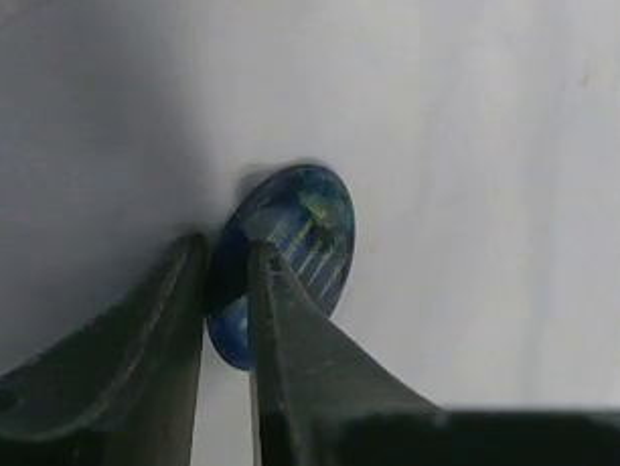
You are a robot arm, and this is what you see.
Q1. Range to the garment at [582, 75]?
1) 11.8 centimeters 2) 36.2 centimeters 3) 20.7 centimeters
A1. 3

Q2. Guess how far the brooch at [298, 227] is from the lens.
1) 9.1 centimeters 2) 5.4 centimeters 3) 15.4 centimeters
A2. 3

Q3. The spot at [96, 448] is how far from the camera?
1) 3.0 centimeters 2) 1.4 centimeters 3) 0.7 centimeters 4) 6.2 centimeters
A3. 4

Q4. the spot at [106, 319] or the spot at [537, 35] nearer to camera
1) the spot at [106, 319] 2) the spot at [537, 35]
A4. 1

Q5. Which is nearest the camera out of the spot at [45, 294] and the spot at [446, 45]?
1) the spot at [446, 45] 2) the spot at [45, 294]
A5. 2

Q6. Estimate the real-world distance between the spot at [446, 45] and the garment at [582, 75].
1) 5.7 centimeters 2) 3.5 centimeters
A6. 1

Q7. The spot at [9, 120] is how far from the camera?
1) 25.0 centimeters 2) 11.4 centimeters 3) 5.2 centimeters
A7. 2

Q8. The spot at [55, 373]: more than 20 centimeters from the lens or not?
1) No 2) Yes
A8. 1

